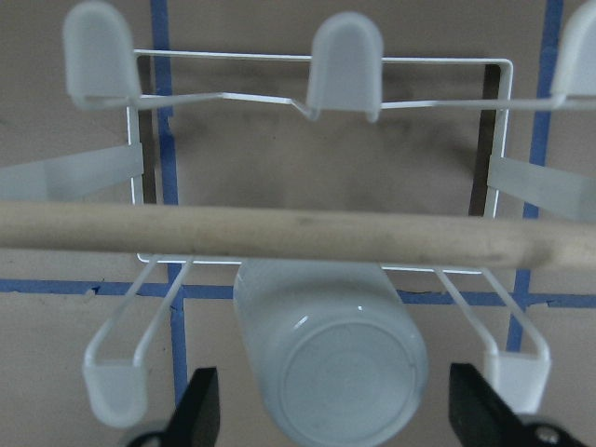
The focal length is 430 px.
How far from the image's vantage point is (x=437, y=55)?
10.40 inches

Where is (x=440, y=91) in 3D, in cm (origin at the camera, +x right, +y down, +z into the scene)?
(8.7, -8.2, 26.9)

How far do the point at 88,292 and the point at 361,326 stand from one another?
24.1cm

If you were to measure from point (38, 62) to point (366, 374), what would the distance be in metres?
0.273

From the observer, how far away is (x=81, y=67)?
0.119 meters

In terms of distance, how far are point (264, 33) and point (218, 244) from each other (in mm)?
195

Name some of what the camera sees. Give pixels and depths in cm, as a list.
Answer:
- cup (330, 368): 13.8 cm
- wooden bar (278, 233): 11.1 cm
- rack (345, 56): 11.6 cm

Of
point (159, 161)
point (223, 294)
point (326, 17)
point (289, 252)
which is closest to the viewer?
point (289, 252)

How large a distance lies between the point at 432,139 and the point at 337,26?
0.586 feet

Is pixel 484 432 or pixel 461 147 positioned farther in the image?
pixel 461 147

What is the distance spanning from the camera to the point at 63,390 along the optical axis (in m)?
0.325

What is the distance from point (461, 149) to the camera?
0.277 m

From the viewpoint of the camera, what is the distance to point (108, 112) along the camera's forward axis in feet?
0.907

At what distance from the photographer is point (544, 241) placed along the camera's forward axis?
0.359ft

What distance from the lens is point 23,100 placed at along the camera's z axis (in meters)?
0.277

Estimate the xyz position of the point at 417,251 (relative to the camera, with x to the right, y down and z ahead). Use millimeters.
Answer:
(30, 7, 111)

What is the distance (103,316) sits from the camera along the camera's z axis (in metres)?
0.310

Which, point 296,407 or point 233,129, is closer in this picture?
point 296,407
